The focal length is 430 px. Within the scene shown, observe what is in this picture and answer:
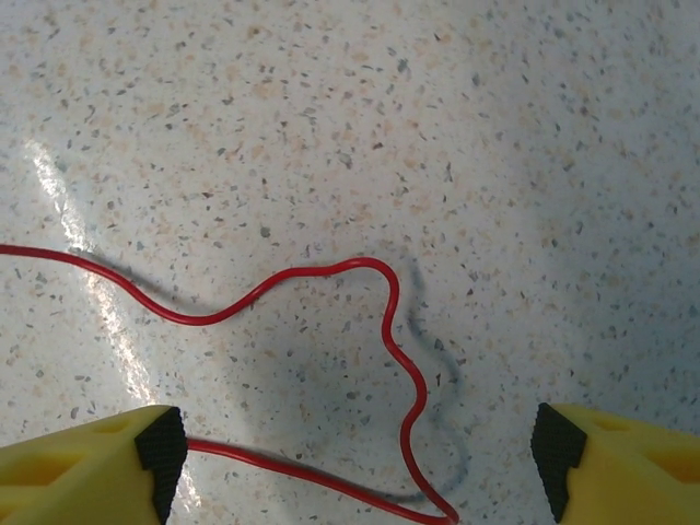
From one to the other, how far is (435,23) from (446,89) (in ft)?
0.076

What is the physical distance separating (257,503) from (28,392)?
83 mm

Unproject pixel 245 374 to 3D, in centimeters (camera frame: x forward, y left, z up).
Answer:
(14.3, 3.5, -3.6)

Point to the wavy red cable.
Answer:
(386,318)

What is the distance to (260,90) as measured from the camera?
143 mm

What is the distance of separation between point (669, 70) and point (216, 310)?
0.182 meters

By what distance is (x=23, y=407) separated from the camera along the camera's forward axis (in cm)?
13.7

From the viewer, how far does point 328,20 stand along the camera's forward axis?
5.70 inches

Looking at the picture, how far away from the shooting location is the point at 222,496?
5.59 inches

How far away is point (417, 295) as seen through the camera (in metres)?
0.147

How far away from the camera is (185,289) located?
0.141 m

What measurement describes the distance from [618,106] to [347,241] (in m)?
0.109

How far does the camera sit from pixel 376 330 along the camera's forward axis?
14.6 cm

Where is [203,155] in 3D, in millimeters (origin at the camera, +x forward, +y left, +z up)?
(142, 49, 37)

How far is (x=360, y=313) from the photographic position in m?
0.145
